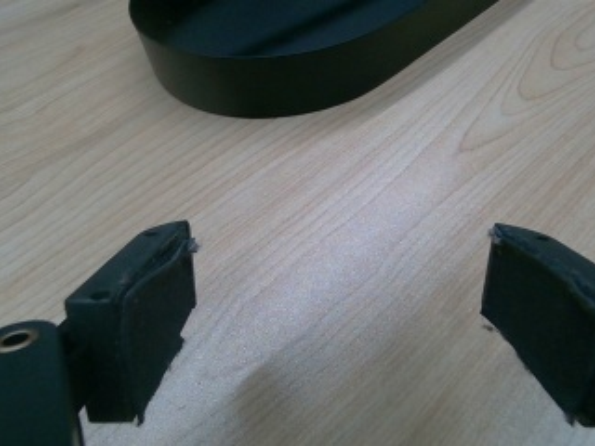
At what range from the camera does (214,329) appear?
0.428ft

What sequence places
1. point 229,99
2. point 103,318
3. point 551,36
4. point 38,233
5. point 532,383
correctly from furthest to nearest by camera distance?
point 551,36 > point 229,99 > point 38,233 > point 532,383 > point 103,318

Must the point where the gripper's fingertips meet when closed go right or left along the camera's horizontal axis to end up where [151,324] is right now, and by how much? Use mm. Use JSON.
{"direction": "left", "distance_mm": 38}

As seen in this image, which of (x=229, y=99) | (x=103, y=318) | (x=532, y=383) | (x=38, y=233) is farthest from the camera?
(x=229, y=99)

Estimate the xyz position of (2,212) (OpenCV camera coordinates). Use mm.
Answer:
(-125, -4, 172)

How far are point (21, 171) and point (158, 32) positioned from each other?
110 mm

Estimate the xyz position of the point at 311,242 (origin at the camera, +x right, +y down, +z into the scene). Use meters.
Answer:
(0.005, 0.007, 0.146)

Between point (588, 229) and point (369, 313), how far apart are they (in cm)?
8.3

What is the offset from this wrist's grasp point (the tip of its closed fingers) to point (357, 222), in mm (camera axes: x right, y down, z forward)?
(12, -8, 36)

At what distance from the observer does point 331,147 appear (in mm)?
174

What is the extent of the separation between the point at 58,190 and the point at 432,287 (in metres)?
0.16

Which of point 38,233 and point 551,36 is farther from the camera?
point 551,36

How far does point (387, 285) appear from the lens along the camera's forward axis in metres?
0.13

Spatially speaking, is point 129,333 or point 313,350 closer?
point 129,333

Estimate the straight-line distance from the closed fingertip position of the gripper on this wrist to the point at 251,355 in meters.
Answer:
0.04

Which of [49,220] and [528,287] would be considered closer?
[528,287]

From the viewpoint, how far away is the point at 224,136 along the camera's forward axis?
18.6cm

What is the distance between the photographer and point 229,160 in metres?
0.18

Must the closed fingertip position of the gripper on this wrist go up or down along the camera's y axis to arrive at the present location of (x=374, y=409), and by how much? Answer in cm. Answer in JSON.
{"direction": "down", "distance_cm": 4.4}

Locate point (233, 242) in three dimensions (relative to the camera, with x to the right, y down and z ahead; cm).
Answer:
(-2.4, 0.7, 15.0)

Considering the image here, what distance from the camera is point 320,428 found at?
4.34 inches

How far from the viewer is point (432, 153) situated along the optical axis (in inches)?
6.53

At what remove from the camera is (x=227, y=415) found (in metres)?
0.12

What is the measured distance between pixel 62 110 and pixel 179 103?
64 millimetres

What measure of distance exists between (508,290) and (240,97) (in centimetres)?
13.9

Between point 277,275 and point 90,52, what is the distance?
200mm

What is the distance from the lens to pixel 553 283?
73 millimetres
